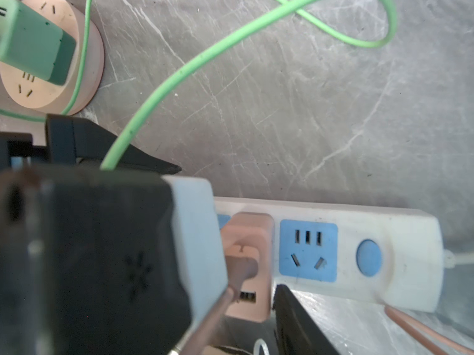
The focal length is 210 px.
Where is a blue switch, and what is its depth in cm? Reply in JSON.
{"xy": [368, 257], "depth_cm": 12.3}
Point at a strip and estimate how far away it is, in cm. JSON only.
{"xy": [407, 246], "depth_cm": 11.8}
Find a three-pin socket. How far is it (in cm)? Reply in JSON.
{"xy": [308, 250], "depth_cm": 12.9}
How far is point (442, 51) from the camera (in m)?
0.139
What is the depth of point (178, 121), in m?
0.189
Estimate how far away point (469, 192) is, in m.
0.135
